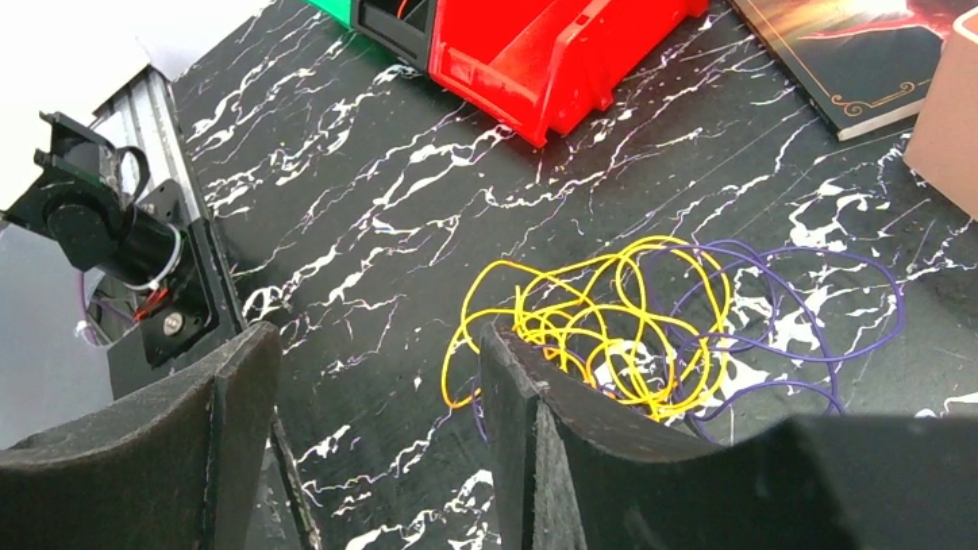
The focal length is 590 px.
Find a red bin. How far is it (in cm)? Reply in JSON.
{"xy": [558, 10], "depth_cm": 44.7}
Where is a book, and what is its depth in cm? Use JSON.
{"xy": [853, 3], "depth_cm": 33.5}
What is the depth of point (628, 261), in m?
0.33
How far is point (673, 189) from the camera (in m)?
0.34
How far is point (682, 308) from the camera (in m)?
0.31
